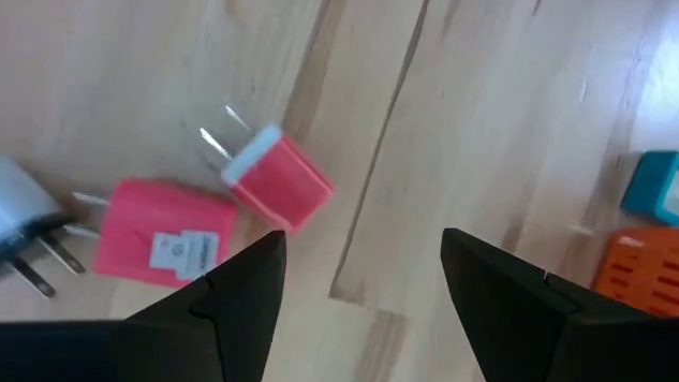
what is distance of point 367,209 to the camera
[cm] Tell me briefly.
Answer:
It's roughly 17.4 centimetres from the lens.
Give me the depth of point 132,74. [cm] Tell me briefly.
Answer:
I'd say 14.8 centimetres.
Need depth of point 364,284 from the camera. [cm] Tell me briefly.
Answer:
I'd say 17.7 centimetres.
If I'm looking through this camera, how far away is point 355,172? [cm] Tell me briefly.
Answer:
Maybe 17.1 centimetres.
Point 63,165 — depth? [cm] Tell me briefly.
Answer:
Maybe 14.6 centimetres.
